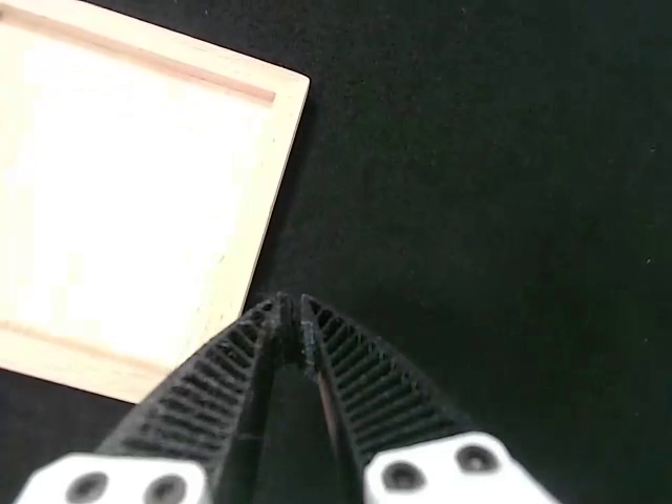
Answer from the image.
| straight-line distance point (194, 139) to point (192, 112) (centimetres) | 1.0 |
| measured depth of point (39, 488) (centimetres) | 7.1 |
| distance point (384, 164) to point (144, 159) (centimetres) | 8.4 |
| point (420, 25) observed depth (centimetres) | 18.9 |
